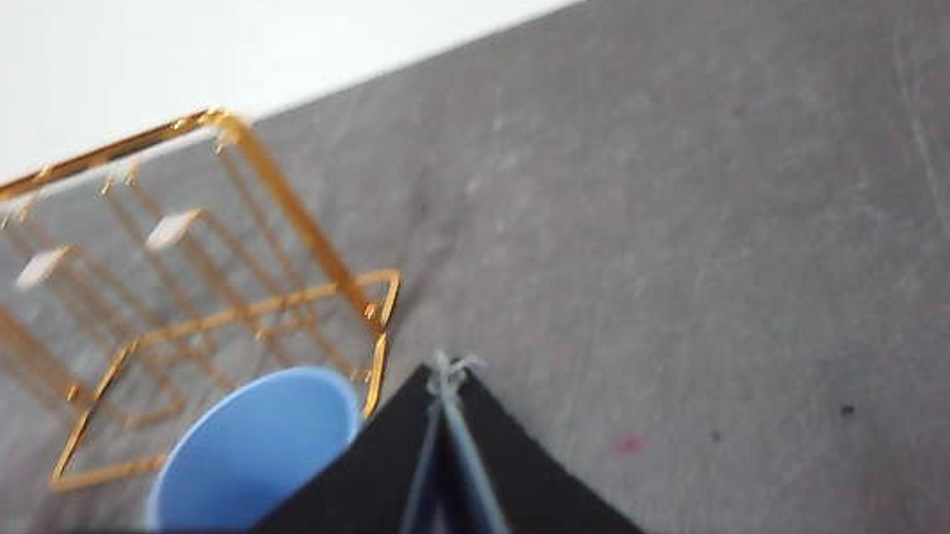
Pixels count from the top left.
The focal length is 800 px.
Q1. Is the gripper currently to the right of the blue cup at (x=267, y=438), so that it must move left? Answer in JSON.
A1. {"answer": true}

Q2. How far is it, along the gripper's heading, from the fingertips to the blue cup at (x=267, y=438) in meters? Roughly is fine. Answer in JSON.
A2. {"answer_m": 0.16}

